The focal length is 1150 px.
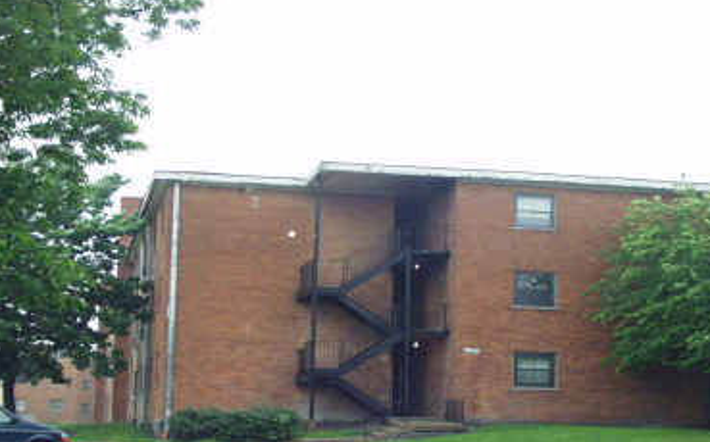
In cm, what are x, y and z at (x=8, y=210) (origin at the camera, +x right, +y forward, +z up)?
(-449, 1520, 13)

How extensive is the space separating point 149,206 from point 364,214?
8.90 metres

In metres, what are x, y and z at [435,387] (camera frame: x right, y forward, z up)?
(2.66, 37.77, -5.49)

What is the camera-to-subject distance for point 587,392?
36456mm

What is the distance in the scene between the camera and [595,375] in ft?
120

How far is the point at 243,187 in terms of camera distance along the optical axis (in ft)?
125

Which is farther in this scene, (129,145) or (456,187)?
(456,187)

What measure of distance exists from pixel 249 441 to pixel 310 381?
4.14m

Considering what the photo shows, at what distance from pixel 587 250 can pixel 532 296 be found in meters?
2.44

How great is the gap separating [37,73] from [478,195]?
23.1 metres

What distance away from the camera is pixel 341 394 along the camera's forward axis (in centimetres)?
3822

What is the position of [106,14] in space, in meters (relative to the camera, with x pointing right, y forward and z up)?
(-3.59, 17.05, 2.99)

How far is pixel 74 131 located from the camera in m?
17.1

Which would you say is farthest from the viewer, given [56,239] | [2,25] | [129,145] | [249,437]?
[56,239]

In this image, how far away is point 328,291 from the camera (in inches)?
1463

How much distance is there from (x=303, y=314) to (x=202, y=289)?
339 centimetres

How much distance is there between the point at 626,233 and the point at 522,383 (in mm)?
6025

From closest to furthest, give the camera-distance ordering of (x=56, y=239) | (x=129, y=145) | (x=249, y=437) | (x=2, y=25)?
(x=2, y=25), (x=129, y=145), (x=249, y=437), (x=56, y=239)

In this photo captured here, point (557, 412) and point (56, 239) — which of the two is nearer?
point (557, 412)

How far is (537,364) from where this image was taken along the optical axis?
120 ft

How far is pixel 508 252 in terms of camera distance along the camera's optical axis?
121ft

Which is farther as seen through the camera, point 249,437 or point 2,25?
point 249,437

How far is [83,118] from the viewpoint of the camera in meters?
17.1
